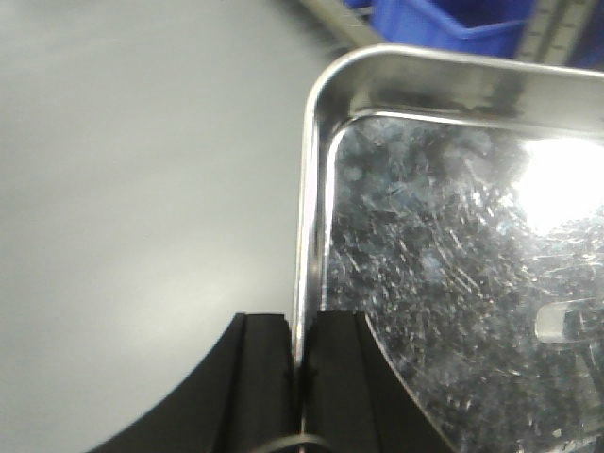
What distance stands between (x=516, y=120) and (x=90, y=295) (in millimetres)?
1277

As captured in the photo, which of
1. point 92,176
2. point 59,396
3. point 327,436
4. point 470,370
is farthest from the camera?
point 92,176

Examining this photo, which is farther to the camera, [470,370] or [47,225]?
[47,225]

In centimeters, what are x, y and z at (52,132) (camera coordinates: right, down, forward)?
(-81.2, -25.0, 160.1)

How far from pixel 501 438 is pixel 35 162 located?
165.5 centimetres

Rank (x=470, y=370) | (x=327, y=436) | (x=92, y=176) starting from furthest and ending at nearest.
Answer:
(x=92, y=176)
(x=470, y=370)
(x=327, y=436)

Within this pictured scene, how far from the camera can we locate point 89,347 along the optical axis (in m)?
1.18

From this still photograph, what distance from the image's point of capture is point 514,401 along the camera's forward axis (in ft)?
0.48

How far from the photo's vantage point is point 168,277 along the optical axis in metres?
1.30

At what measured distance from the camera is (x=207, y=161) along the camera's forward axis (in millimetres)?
1563

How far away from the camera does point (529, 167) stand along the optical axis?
17.6 centimetres

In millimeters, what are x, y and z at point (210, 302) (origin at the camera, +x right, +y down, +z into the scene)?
(-219, 266, 1282)

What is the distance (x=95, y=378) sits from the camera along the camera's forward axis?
3.729 feet

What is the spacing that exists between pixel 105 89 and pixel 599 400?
6.182 ft

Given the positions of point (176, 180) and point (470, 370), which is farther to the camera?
point (176, 180)

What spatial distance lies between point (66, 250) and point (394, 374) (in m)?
1.46

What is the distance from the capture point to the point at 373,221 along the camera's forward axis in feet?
0.51

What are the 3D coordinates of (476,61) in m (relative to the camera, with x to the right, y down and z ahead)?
(0.065, -0.050, 0.164)

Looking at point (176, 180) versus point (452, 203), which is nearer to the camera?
point (452, 203)

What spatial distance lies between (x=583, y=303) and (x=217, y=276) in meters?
1.19

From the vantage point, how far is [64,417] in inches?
43.37

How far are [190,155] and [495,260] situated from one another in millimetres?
1485

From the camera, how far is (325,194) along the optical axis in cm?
16.5
